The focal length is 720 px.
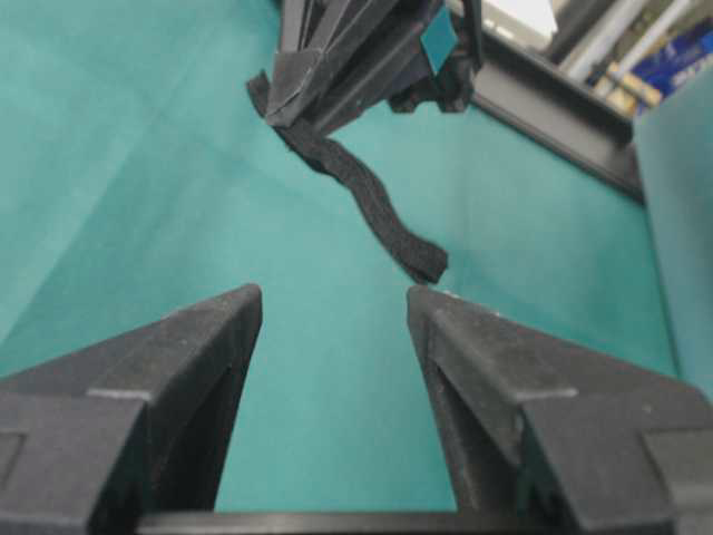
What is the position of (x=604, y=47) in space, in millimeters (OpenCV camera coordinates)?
(1057, -961, 3025)

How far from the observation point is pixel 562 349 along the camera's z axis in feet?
0.351

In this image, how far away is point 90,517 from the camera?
7.7 centimetres

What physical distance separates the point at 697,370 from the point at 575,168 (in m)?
0.265

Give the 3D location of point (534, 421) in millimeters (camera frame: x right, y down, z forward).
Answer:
(22, 18, 88)

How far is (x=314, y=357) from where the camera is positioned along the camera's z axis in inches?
16.34

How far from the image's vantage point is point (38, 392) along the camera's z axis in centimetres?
8.6

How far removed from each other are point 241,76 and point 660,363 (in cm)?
41.5

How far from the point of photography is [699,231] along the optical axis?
67.8 centimetres

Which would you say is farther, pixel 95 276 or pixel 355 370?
pixel 355 370

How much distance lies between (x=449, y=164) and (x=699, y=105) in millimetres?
343

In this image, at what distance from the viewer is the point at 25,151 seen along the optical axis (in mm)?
402

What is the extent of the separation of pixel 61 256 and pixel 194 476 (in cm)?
28.3

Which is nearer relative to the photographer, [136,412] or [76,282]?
[136,412]

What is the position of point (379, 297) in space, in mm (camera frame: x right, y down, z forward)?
(18, 13, 477)

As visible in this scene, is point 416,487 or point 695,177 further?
point 695,177

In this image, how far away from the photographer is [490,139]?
2.308 ft

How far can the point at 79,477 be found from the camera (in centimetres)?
7.7

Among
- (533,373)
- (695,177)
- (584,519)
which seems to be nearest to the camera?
(584,519)

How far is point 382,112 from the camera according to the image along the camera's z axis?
63.1 cm

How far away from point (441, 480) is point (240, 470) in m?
0.122

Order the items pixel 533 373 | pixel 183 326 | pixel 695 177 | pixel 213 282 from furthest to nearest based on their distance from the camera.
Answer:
pixel 695 177 → pixel 213 282 → pixel 183 326 → pixel 533 373

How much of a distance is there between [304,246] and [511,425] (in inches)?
15.07
